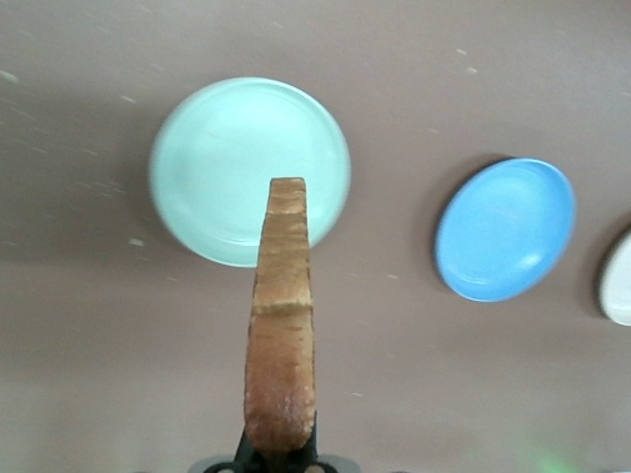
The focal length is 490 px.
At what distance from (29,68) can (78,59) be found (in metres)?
0.04

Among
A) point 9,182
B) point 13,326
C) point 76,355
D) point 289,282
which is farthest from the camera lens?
point 76,355

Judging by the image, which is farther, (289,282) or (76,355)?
(76,355)

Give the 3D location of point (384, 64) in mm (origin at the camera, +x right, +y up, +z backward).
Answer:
(72, 181, -514)

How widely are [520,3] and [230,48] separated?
317 millimetres

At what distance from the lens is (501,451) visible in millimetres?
849

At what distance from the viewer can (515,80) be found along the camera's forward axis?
0.56 m

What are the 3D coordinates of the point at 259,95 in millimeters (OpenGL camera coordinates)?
(-55, 139, -480)

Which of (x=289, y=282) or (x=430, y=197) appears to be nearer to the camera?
(x=289, y=282)

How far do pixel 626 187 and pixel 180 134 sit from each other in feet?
1.98

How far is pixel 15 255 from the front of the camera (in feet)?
1.58

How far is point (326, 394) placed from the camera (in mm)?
678

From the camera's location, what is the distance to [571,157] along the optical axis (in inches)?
24.84

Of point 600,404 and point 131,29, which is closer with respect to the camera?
point 131,29

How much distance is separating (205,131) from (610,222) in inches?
22.89

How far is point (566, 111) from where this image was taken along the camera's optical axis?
1.972 ft

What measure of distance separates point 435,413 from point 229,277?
0.42m

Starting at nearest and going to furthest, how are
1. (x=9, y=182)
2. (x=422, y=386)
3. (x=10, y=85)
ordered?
(x=10, y=85) < (x=9, y=182) < (x=422, y=386)

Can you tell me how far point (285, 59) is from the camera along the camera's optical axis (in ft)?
1.59

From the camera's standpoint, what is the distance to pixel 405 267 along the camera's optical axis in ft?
2.06

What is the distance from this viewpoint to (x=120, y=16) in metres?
0.43

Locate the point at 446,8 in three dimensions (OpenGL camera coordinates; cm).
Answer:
(13.6, 23.7, -50.9)
